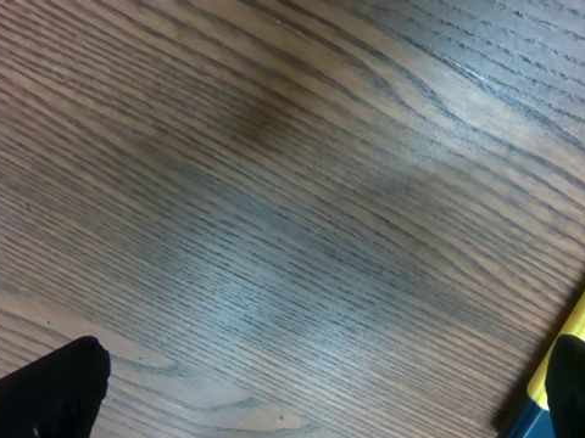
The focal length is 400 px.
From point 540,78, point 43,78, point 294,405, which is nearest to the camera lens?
point 540,78

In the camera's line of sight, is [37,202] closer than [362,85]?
No

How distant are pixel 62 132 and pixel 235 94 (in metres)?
0.070

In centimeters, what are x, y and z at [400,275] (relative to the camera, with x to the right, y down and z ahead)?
(4.3, 2.2, 15.3)

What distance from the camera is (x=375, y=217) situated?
147 mm

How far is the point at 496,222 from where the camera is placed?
140mm

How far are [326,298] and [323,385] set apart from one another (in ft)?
0.149

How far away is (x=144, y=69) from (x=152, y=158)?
3.2 cm

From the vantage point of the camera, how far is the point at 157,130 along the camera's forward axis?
14.8cm

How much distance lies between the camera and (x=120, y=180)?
0.517ft

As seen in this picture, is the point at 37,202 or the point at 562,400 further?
the point at 37,202

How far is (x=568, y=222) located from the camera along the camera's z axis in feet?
0.446

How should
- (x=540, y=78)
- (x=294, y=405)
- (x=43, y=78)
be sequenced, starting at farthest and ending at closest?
(x=294, y=405)
(x=43, y=78)
(x=540, y=78)

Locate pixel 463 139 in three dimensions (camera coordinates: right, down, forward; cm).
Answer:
(5.9, -2.7, 13.2)

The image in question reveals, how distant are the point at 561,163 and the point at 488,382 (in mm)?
97

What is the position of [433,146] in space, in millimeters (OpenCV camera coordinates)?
(49, -25, 135)

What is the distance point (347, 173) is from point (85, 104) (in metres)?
0.099

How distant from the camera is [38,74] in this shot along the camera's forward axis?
0.485 feet

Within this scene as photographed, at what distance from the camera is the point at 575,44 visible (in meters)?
0.117

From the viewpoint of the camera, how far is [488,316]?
154mm

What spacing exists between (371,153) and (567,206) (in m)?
0.073

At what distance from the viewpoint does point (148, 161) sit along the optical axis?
0.502ft
